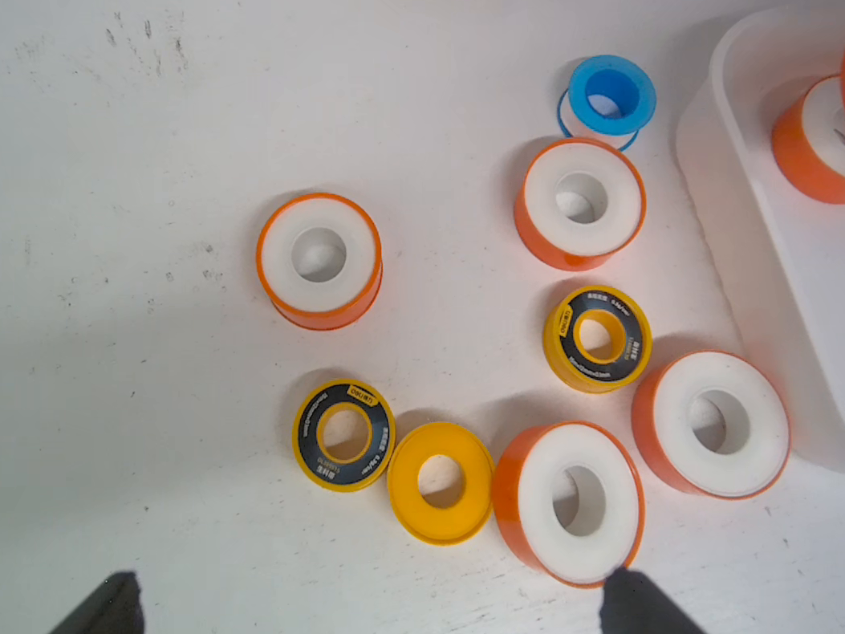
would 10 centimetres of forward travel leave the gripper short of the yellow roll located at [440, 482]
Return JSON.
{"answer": true}

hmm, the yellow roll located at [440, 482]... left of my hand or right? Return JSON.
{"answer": "right"}

